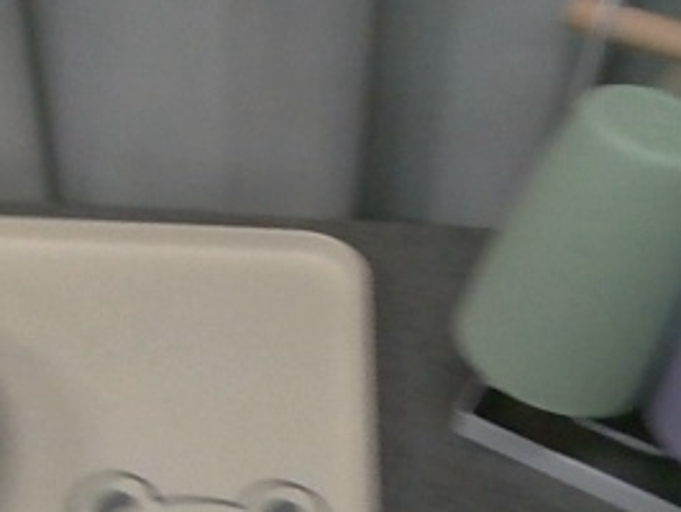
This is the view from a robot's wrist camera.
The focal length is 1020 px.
### Tell me the distance from the viewpoint to the surface at (554, 200). A rough figure will do.
approximately 37 cm

### Determine the distance from the surface at (554, 200) to the surface at (469, 503). A rough figure will do.
approximately 14 cm

### The surface at (341, 446) is how far from the surface at (623, 336)? A rough figure will do.
approximately 14 cm

### Which lies at the greater depth: the surface at (623, 336) or the surface at (318, 136)?
the surface at (318, 136)

### Any idea how far the surface at (308, 26) is from the surface at (318, 136)? A rough figure will do.
approximately 7 cm

### From where this photo was taken, how far away is the surface at (157, 26)? A rough figure will do.
approximately 50 cm

### What's the depth to the surface at (341, 446)? A rough figure will do.
approximately 45 cm

### Looking at this photo, what's the depth of the surface at (308, 26)? A rough figure will do.
approximately 51 cm

